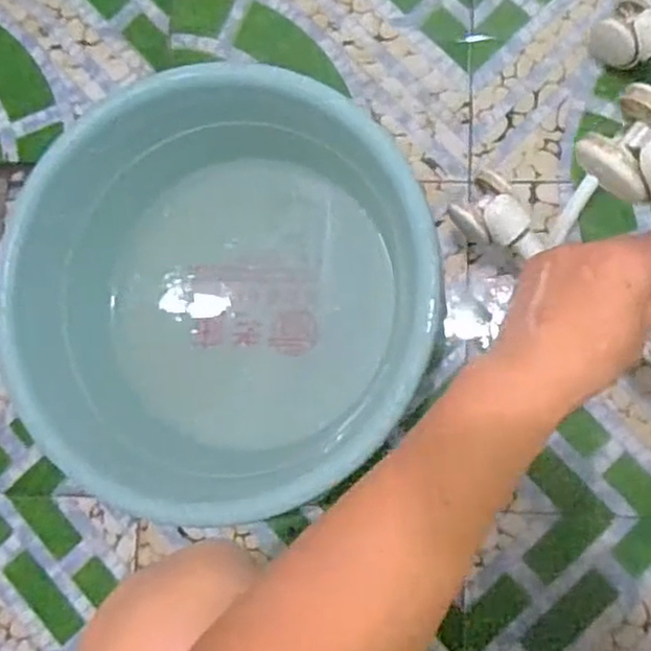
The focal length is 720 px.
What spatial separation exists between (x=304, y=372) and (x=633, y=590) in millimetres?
341

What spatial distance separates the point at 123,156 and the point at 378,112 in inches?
9.22

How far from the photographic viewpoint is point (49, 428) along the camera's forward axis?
1.911 ft

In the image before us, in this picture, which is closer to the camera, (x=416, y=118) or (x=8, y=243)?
(x=8, y=243)

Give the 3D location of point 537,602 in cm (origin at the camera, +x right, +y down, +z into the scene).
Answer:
(18.3, 23.8, 60.8)

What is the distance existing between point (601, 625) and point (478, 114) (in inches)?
18.31

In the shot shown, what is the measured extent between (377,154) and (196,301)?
22.9 centimetres

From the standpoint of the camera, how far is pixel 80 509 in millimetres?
686

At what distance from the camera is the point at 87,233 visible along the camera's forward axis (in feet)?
2.056

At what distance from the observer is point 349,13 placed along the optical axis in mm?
687

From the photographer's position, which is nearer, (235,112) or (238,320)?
(235,112)

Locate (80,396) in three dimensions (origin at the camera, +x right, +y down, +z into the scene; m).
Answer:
(-0.195, 0.057, 0.606)

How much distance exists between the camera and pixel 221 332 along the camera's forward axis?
667 mm

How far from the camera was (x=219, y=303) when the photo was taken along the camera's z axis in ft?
2.203

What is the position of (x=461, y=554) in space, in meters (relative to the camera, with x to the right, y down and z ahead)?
(0.057, 0.096, 0.300)

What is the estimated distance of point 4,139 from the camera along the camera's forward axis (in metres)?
0.739

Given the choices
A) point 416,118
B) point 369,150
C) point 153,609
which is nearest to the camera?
point 153,609

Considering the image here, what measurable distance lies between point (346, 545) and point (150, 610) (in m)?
0.098

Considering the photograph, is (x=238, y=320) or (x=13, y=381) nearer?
(x=13, y=381)

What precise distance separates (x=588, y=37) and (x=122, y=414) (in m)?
0.537

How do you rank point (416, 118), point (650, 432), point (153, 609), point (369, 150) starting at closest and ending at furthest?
point (153, 609), point (369, 150), point (650, 432), point (416, 118)

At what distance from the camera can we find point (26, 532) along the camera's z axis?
0.699 m

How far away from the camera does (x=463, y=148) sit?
2.143 ft
